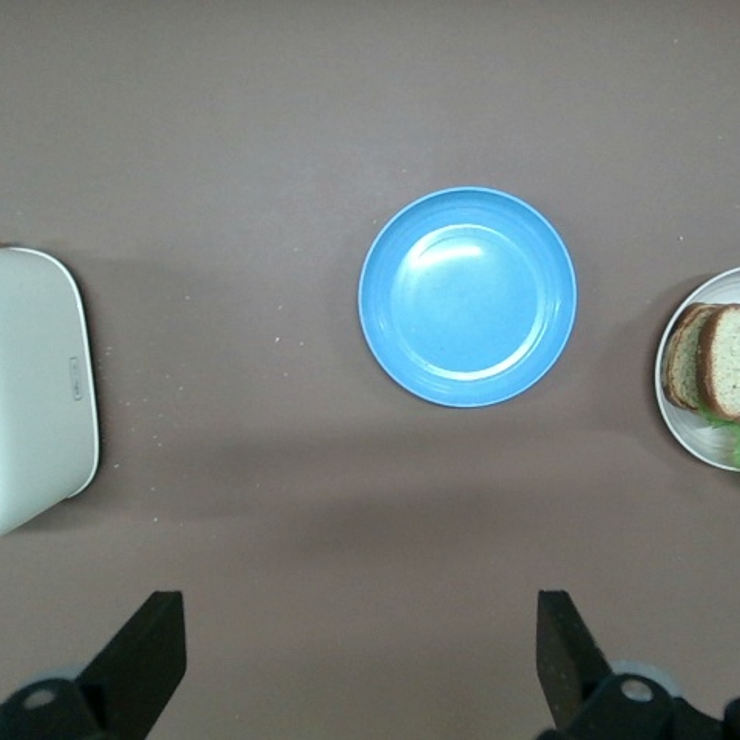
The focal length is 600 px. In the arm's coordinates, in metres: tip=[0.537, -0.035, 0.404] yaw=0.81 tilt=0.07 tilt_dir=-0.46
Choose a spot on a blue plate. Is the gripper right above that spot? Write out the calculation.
Blue plate: at (466, 289)
Where the gripper would land: (381, 374)
Offset right in the picture: about 0.080 m
Offset up in the picture: about 0.078 m
Picture right, in the arm's axes = (cos(yaw), sin(yaw)) = (cos(0.81), sin(0.81)) = (0.689, 0.724)
Picture up, in the arm's axes = (-sin(yaw), cos(yaw)) = (-0.724, 0.689)
Move = offset right * picture right + offset up * picture up = 0.080 * (0.689, 0.724) + 0.078 * (-0.724, 0.689) = (-0.001, 0.112) m
Goal = tip + move = (0.537, -0.035) + (-0.001, 0.112) = (0.536, 0.077) m
Length of the move = sqrt((-0.001)^2 + 0.112^2) = 0.112 m
Lined up (within 0.02 m)? 0.112 >= 0.02, so no
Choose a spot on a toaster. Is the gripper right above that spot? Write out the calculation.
Toaster: at (0, 427)
Where the gripper would land: (381, 374)
Offset right in the picture: about -0.265 m
Offset up in the picture: about -0.010 m
Picture right, in the arm's axes = (cos(yaw), sin(yaw)) = (cos(0.81), sin(0.81)) = (0.689, 0.724)
Picture up, in the arm's axes = (-sin(yaw), cos(yaw)) = (-0.724, 0.689)
Move = offset right * picture right + offset up * picture up = -0.265 * (0.689, 0.724) + (-0.010) * (-0.724, 0.689) = (-0.175, -0.199) m
Goal = tip + move = (0.537, -0.035) + (-0.175, -0.199) = (0.362, -0.234) m
Length of the move = sqrt((-0.175)^2 + (-0.199)^2) = 0.265 m
Lined up (within 0.02 m)? 0.265 >= 0.02, so no
